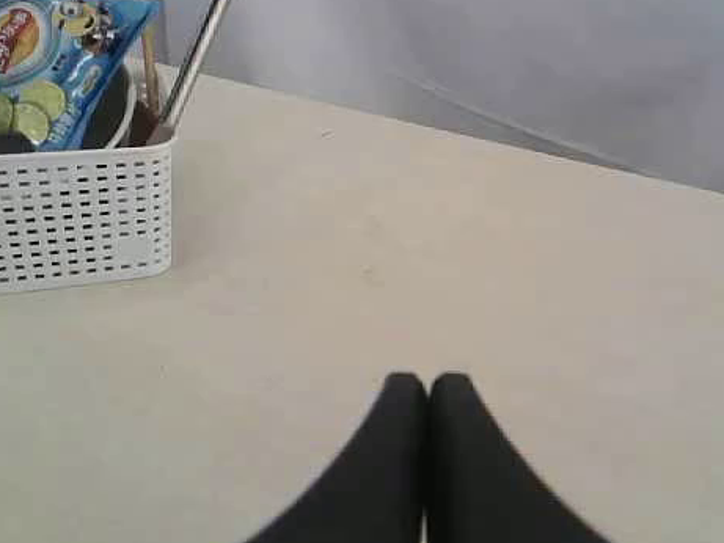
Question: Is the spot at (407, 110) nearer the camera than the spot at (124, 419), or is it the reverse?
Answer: the spot at (124, 419)

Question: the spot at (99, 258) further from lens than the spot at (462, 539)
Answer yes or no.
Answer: yes

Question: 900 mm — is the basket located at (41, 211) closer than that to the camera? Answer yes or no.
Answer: yes

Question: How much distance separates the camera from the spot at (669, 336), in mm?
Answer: approximately 465 mm

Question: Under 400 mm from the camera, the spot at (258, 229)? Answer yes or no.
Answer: no

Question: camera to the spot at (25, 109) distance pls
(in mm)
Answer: approximately 443 mm

